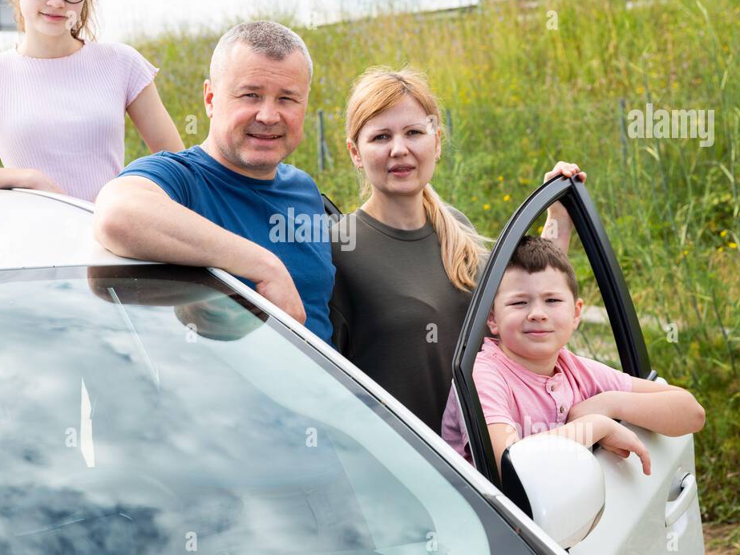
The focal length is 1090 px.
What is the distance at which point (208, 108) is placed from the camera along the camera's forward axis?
278 cm

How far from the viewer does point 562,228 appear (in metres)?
2.96

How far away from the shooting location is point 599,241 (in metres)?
2.89

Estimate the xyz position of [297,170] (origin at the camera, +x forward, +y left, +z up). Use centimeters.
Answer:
(295, 20, 29)

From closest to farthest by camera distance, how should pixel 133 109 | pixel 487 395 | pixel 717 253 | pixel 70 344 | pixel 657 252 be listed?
1. pixel 70 344
2. pixel 487 395
3. pixel 133 109
4. pixel 657 252
5. pixel 717 253

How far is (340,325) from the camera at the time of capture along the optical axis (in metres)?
2.92

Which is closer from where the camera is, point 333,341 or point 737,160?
point 333,341

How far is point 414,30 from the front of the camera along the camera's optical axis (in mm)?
12009

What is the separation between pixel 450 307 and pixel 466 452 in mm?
484

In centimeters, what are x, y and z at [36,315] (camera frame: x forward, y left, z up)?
(195, 60, -7)

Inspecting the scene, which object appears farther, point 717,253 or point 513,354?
point 717,253

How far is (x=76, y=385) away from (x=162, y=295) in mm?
294

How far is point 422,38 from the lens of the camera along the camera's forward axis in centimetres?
1179

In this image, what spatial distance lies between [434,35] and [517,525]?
1035cm

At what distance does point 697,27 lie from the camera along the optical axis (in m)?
9.24

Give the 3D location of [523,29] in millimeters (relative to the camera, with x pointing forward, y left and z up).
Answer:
(11026, -1538, 2485)

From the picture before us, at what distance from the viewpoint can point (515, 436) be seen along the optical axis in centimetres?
244

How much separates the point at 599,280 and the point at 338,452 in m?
1.34

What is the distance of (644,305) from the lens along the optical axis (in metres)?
5.97

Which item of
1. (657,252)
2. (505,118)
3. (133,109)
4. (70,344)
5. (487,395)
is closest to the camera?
(70,344)

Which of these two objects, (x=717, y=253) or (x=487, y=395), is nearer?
(x=487, y=395)

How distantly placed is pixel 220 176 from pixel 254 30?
370 millimetres

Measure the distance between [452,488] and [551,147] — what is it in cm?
731
